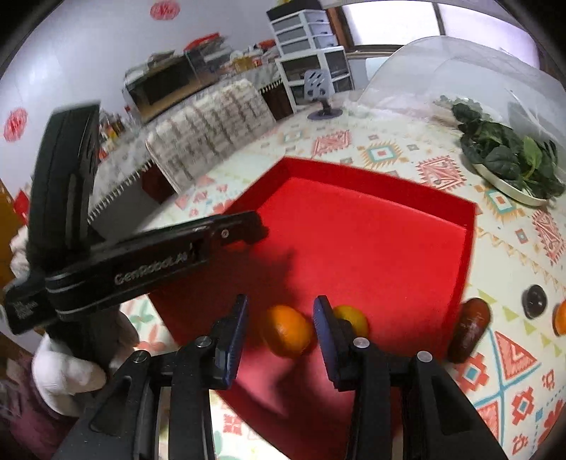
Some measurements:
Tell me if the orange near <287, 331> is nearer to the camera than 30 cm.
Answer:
yes
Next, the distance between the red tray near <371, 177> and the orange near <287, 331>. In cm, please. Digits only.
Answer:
16.6
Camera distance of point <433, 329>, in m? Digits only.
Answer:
0.118
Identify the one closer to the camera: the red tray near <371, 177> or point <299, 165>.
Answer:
red tray near <371, 177>
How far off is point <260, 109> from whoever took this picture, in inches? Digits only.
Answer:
24.2
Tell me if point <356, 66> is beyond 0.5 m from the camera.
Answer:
yes
